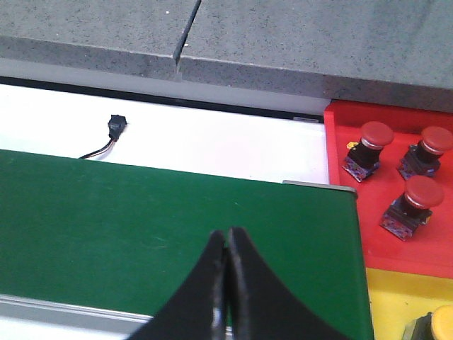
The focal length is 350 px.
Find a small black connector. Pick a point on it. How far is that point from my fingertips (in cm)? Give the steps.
Where the fingertips would meet: at (233, 257), depth: about 11.7 cm
Small black connector: at (117, 123), depth: about 49.2 cm
Ahead = object depth - fingertip depth = 49.2 - 11.7 = 37.5 cm
Right of the fingertips: about -15.4 cm
Down from the fingertips: about -8.6 cm
Total distance = sqrt(ahead^2 + right^2 + down^2) = sqrt(37.5^2 + (-15.4)^2 + (-8.6)^2) = 41.4 cm
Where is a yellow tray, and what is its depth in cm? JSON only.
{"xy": [401, 297], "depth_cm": 36.6}
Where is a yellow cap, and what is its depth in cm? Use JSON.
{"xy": [442, 315], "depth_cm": 24.4}
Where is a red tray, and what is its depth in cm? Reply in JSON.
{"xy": [425, 254], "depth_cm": 39.5}
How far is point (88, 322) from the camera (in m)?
0.308
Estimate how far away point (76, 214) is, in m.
0.335
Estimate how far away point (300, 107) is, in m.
0.519
